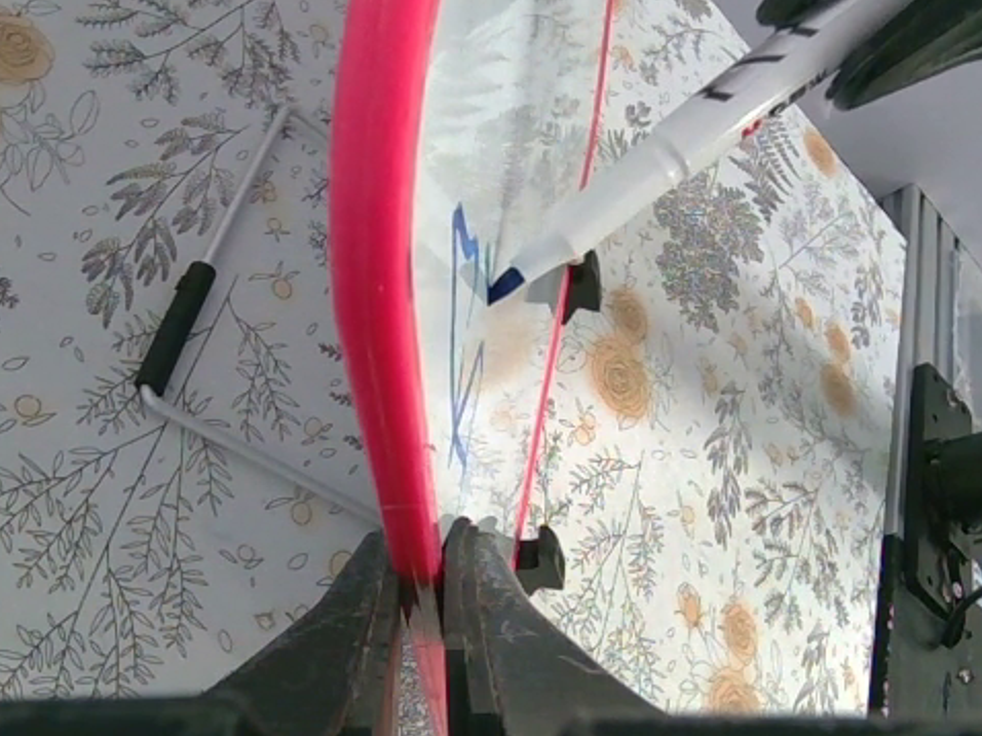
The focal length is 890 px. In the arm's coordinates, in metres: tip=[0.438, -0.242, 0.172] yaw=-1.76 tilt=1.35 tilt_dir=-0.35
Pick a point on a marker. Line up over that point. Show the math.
Marker: at (808, 46)
Spot straight below the gripper: (139, 676)
Offset right in the image ≈ 0.015 m
Offset up in the image ≈ 0.060 m
Image right, in the arm's axes = (cos(yaw), sin(yaw)) = (cos(-1.76), sin(-1.76)) = (-0.188, -0.982)
Image up, in the arm's axes = (-sin(yaw), cos(yaw)) = (0.982, -0.188)
Move = offset right · image right + offset up · image up = 0.015 · (-0.188, -0.982) + 0.060 · (0.982, -0.188) = (0.056, -0.026) m
New position = tip + move = (0.438, -0.242) + (0.056, -0.026) = (0.494, -0.268) m
Distance to move = √(0.056² + (-0.026)²) = 0.062 m
Lined up before moving (within 0.02 m)? 0.062 ≥ 0.02, so no
